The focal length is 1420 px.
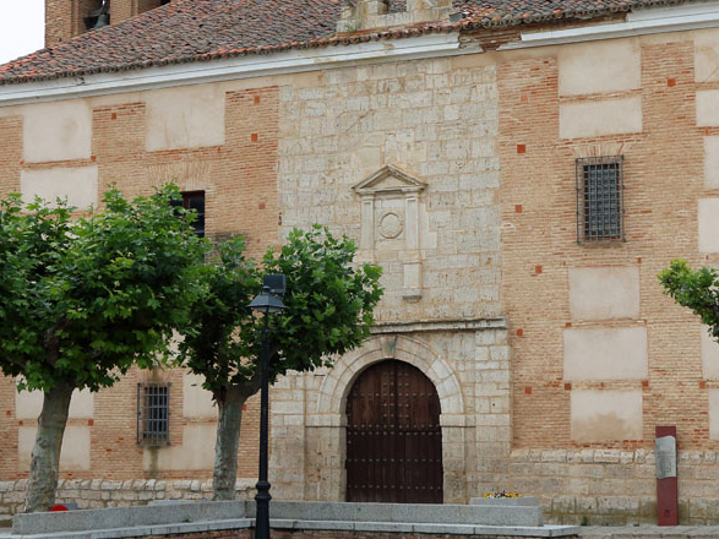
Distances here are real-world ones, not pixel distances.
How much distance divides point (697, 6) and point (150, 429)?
1147 centimetres

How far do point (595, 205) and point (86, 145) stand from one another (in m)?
9.45

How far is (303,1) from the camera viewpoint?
26.9 meters

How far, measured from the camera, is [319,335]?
18.8 m

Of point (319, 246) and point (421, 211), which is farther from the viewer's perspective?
point (421, 211)

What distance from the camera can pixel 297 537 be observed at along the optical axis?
17.4 m

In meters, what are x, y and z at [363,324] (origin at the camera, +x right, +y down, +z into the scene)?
(0.05, 0.77, 20.25)

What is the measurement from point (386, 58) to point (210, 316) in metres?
6.68

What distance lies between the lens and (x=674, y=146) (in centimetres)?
2119

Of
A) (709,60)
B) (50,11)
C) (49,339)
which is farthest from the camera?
(50,11)

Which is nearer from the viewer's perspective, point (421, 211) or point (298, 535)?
point (298, 535)

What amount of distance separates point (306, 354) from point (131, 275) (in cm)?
305

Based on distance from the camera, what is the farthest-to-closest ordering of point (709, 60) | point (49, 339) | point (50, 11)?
point (50, 11), point (709, 60), point (49, 339)

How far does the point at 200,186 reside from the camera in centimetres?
2460

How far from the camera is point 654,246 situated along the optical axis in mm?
21240

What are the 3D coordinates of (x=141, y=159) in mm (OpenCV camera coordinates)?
(-3833, -1930, 25059)

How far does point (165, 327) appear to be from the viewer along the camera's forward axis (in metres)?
17.8

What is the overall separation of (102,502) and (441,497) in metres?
6.02

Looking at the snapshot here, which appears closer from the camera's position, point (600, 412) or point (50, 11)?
point (600, 412)

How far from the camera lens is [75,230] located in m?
17.7

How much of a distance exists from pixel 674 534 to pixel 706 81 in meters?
6.71

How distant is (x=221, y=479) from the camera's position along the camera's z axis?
1885 cm

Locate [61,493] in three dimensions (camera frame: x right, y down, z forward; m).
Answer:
(-5.16, 3.87, 24.97)
